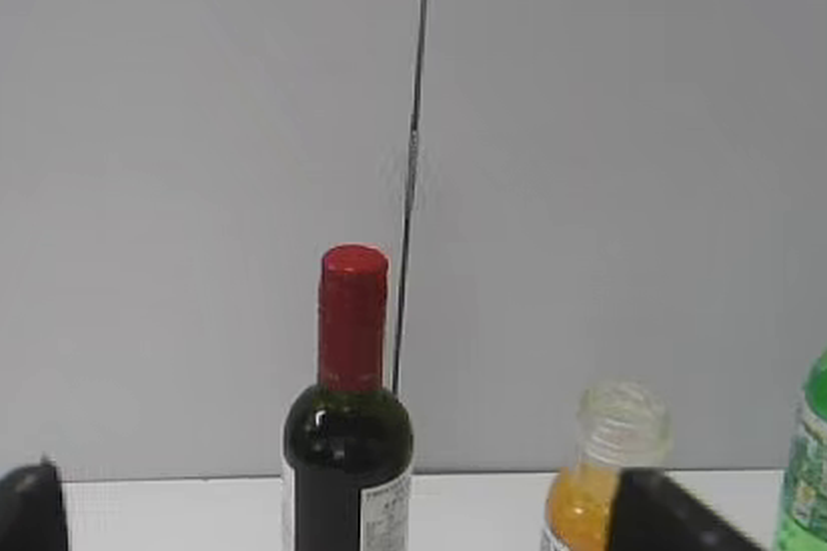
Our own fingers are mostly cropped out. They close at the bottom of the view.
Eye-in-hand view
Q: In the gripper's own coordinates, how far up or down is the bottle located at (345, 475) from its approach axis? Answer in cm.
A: 16.3 cm down
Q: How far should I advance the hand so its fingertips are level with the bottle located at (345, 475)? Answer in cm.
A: 27.7 cm
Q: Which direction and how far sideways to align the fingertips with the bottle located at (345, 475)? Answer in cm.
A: 0.8 cm right
